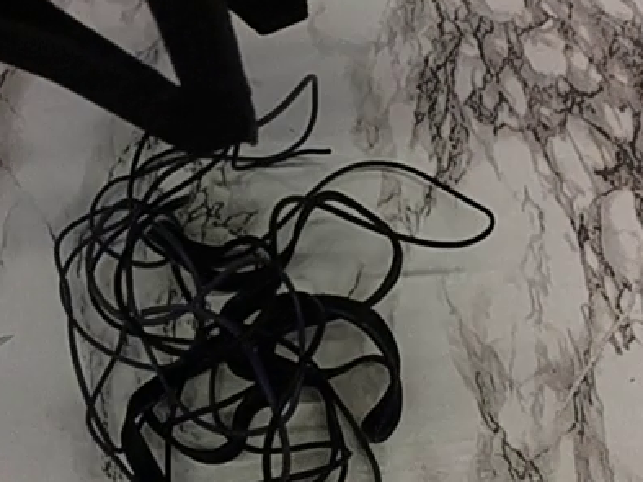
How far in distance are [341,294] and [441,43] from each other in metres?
0.128

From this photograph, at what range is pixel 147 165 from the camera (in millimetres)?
211

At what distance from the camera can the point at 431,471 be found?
167mm

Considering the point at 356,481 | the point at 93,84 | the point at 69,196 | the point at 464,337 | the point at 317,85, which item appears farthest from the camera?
the point at 317,85

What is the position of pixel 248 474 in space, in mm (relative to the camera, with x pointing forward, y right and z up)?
(164, -22, -73)

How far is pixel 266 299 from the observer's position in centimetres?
18.2

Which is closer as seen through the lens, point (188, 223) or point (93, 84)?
point (93, 84)

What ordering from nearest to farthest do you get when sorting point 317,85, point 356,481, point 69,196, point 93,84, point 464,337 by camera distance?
point 93,84 < point 356,481 < point 464,337 < point 69,196 < point 317,85

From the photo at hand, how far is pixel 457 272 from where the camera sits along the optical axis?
19.6 cm

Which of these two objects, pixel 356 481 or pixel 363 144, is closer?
pixel 356 481

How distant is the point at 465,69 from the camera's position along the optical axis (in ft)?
0.771

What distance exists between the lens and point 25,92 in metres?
0.230

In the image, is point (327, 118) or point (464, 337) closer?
point (464, 337)

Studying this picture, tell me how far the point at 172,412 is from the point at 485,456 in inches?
4.03

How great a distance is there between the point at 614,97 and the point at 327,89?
134 millimetres

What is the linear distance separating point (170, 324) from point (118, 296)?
2.2cm

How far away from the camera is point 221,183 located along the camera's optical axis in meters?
0.209

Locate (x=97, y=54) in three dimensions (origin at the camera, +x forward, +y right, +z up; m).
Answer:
(0.091, -0.039, 0.034)

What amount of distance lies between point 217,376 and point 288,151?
0.295ft

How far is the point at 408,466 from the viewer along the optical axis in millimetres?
168

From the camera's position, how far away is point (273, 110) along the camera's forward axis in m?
0.223

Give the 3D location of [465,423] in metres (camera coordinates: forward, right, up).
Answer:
(0.173, 0.048, -0.059)

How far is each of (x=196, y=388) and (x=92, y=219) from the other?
76 millimetres
